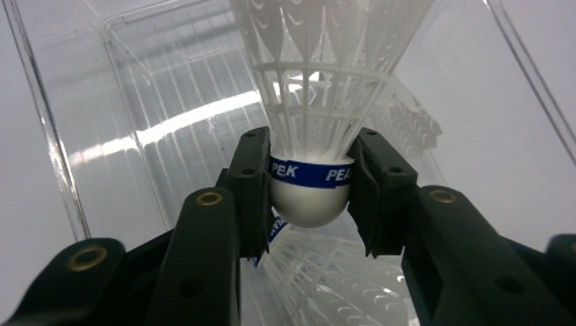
[INFO] which farther point (147, 237) or the shuttlecock at (311, 194): point (147, 237)
[INFO] estimated depth of point (306, 120) (cm): 8.2
[INFO] point (468, 185) depth from viewpoint (cm): 17.2
[INFO] depth separation point (390, 215) to point (38, 30) (cm): 8.7
[INFO] point (325, 55) depth estimate (cm): 7.3
[INFO] Euclidean the shuttlecock at (311, 194)–point (325, 55) (cm): 4.0
